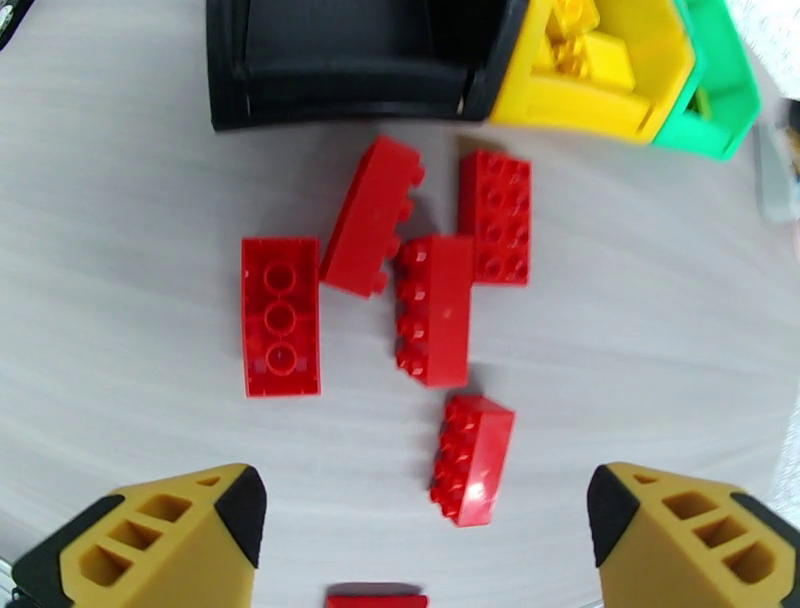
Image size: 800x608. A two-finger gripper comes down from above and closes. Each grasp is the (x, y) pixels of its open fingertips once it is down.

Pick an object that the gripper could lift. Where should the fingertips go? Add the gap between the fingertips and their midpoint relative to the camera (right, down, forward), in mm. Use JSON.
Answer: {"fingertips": [[445, 520], [471, 380]], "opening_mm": 82, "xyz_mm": [23, 83, 207]}

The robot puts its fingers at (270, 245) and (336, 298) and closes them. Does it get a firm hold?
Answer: No

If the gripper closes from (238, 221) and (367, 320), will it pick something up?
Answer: Yes

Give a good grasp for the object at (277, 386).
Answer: [[226, 226], [384, 314]]

